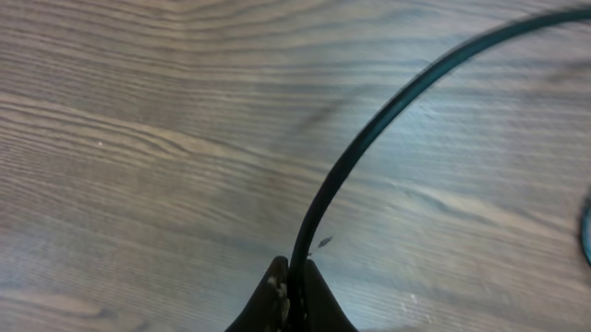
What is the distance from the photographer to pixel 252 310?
0.061 m

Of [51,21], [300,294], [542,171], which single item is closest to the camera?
[300,294]

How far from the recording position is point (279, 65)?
0.220 metres

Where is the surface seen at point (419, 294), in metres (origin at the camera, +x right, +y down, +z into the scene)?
(0.093, 0.096, 0.224)

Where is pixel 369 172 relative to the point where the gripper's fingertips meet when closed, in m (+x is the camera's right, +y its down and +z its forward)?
(0.055, -0.029, 0.124)

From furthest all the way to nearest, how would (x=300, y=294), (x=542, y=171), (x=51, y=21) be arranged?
(x=51, y=21)
(x=542, y=171)
(x=300, y=294)

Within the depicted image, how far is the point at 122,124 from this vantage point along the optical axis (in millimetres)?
236

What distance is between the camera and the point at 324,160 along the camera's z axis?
0.222 metres

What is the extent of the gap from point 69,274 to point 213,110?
0.190 meters

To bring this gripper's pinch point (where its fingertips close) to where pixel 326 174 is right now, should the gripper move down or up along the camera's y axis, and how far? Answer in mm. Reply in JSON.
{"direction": "up", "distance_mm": 28}

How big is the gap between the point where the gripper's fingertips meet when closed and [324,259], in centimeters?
14.1

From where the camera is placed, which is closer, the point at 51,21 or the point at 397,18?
the point at 397,18

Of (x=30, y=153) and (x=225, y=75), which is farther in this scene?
(x=30, y=153)

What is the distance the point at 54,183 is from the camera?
24.8 centimetres

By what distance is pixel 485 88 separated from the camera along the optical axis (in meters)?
0.206

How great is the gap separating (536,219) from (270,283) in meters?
0.224

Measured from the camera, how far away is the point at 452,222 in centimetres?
21.7

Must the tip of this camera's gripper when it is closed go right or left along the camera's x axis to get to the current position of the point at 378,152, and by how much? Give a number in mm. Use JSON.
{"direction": "right", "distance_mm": 60}

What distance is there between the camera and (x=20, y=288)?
0.260 meters

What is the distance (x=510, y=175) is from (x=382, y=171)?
0.290 ft

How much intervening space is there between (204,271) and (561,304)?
267 mm

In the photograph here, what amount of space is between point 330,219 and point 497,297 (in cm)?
13.5

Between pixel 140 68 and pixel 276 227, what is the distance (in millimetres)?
162

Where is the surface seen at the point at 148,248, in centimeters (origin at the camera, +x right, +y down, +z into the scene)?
(-12.1, 6.7, 24.4)

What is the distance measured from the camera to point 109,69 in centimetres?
23.3

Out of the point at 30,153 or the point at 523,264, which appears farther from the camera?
the point at 30,153

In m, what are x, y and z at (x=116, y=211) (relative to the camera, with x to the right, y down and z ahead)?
(-0.147, 0.037, 0.244)
